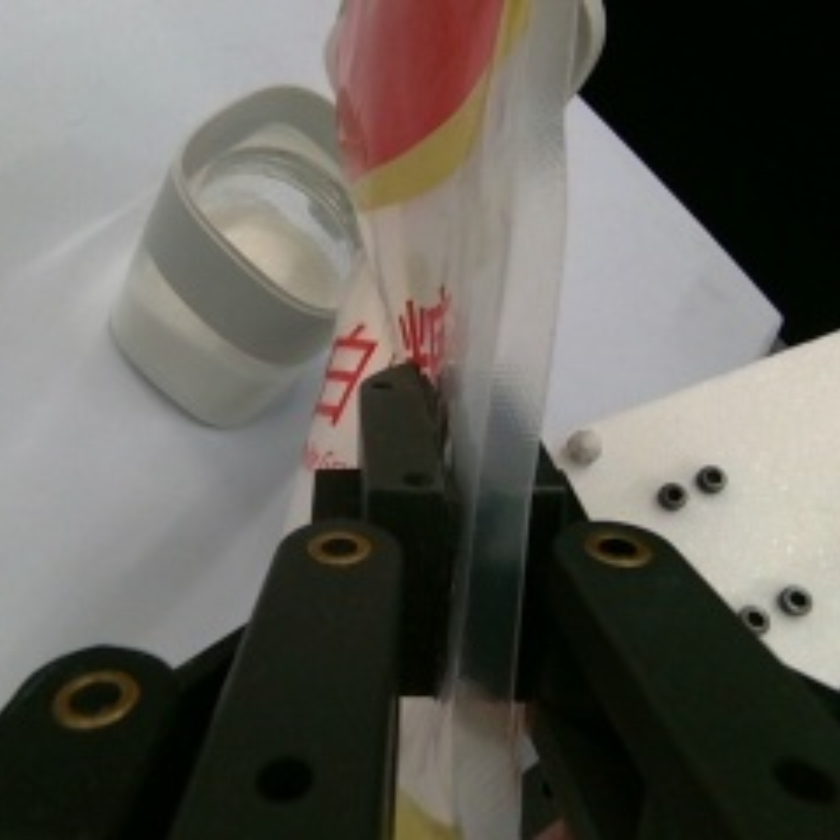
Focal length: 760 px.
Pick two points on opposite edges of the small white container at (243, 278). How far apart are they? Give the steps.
True size ≈ 12.3 cm
Edge pixels: (188, 413), (310, 93)
Size in pixels = √((310 − 188)² + (413 − 93)²) = 342 px
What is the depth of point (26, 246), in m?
0.294
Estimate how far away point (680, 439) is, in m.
0.123
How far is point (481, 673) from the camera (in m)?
0.077
